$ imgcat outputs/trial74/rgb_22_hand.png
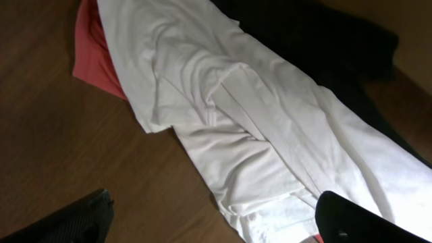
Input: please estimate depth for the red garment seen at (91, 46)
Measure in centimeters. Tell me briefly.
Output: The depth is 28.2cm.
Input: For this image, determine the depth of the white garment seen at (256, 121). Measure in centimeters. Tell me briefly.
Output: Depth: 27.6cm.
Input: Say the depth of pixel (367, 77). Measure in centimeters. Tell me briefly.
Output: 33.7cm from the camera.
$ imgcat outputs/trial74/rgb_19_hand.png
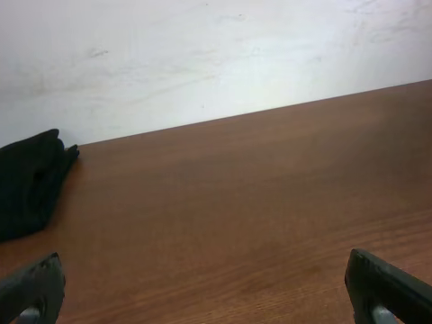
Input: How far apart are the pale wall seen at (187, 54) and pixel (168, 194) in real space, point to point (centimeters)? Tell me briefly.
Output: 29.1cm or so.
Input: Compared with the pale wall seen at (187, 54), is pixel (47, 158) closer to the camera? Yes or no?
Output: yes
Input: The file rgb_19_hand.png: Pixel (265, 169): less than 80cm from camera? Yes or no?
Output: yes
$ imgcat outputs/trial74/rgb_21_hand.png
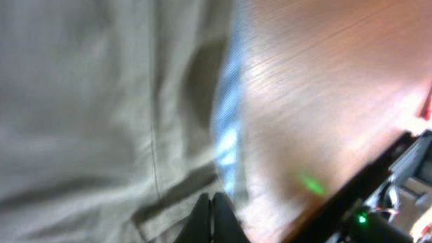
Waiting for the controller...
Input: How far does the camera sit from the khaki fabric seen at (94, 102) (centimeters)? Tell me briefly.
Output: Somewhere near 9.4cm.
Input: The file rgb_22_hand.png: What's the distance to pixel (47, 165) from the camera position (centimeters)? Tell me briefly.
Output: Depth: 28.3cm.
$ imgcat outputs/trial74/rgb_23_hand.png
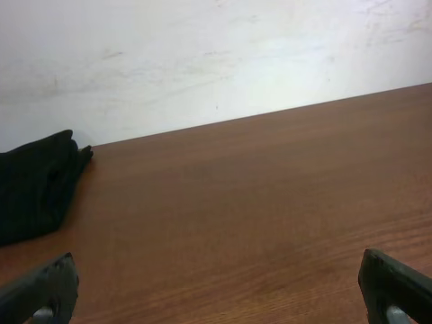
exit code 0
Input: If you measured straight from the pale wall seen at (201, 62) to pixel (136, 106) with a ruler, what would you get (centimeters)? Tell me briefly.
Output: My estimate is 15.6cm.
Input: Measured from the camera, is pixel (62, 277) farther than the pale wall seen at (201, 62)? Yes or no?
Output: no
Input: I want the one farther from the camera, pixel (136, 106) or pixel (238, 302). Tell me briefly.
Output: Probably pixel (136, 106).
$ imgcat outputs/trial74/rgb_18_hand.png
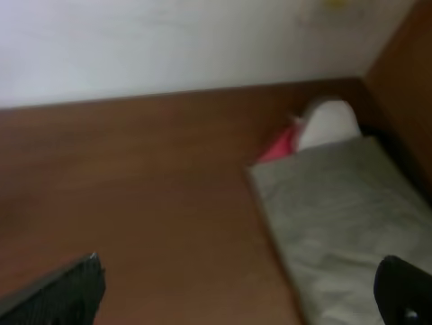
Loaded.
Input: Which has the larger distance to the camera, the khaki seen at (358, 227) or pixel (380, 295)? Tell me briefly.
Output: My answer is the khaki seen at (358, 227).
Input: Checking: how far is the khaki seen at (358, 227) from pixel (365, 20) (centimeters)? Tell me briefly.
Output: I get 36.5cm.
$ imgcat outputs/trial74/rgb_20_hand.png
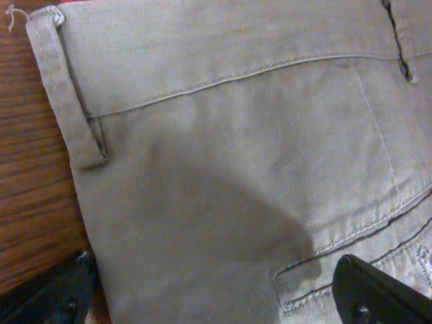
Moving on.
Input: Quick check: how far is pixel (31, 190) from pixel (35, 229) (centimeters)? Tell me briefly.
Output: Just about 1.2cm.
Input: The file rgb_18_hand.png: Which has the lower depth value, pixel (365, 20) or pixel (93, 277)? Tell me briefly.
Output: pixel (93, 277)
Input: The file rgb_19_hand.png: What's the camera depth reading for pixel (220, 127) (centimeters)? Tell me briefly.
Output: Around 60.7cm.
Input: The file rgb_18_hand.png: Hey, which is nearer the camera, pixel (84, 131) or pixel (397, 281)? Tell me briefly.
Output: Pixel (397, 281) is closest.
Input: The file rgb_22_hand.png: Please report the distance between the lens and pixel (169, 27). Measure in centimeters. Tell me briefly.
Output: 28.5cm from the camera.
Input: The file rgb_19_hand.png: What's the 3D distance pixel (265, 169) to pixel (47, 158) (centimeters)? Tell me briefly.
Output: They're about 34.7cm apart.
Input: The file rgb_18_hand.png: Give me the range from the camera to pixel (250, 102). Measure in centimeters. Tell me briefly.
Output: The depth is 53.0cm.
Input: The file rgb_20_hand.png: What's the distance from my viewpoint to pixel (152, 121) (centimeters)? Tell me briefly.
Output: It's about 10.4cm away.
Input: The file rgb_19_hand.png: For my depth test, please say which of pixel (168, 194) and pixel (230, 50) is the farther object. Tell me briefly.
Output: It's pixel (230, 50).
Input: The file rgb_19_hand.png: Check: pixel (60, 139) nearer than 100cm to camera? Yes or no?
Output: yes
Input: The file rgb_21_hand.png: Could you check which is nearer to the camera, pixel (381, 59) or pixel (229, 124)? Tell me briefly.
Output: Pixel (229, 124) is closer to the camera.
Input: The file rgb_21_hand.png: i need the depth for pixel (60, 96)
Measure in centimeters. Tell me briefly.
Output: Roughly 8.7cm from the viewpoint.
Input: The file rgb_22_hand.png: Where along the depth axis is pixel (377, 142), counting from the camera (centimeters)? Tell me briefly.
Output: It's about 29.8cm away.
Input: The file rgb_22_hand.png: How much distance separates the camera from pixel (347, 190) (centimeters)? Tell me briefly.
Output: Looks like 29.0cm.
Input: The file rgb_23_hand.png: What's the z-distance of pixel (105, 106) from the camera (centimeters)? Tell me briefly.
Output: Looks like 57.8cm.
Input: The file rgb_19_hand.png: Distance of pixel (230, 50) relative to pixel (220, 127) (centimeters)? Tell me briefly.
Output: Roughly 15.3cm.
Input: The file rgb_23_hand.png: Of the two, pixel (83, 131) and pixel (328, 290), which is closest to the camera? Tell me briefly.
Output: The closer one is pixel (328, 290).
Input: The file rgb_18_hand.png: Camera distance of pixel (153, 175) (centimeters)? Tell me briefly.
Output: Its depth is about 42.2cm.
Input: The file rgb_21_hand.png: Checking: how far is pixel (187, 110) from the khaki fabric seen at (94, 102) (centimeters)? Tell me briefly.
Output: Roughly 4.4cm in a straight line.
